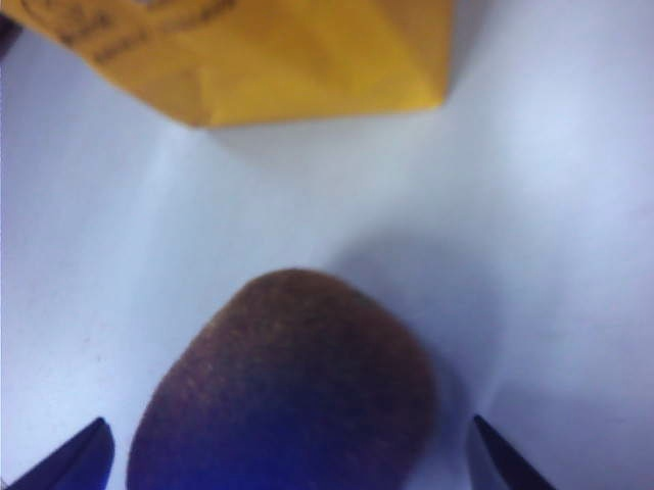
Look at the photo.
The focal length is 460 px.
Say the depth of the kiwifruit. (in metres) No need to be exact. 0.09 metres
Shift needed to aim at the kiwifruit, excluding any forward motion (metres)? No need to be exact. right by 0.00 metres / up by 0.01 metres
